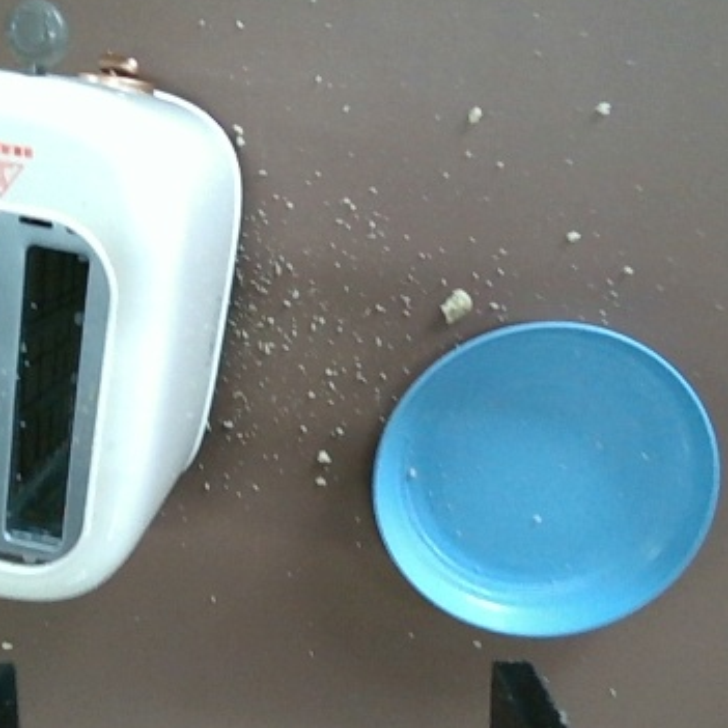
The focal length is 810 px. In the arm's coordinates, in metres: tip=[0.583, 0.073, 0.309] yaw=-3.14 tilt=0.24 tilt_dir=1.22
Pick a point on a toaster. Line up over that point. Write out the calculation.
Toaster: pixel (32, 357)
Going straight down, the gripper lands at: (334, 313)
Gap right in the image ≈ -0.117 m
Gap up in the image ≈ 0.017 m (as if seen from straight overhead; perspective puts the point's pixel below the landing spot)
Image right, in the arm's axes = (cos(yaw), sin(yaw)) = (cos(-3.14), sin(-3.14)) = (-1.000, -0.002)
Image up, in the arm's axes = (-sin(yaw), cos(yaw)) = (0.002, -1.000)
Move = gap right · image right + gap up · image up = -0.117 · (-1.000, -0.002) + 0.017 · (0.002, -1.000) = (0.117, -0.017) m
New position = tip + move = (0.583, 0.073) + (0.117, -0.017) = (0.700, 0.056) m
Distance to move = √(0.117² + (-0.017)²) = 0.118 m
Lined up to begin with (within 0.02 m)? 0.118 ≥ 0.02, so no
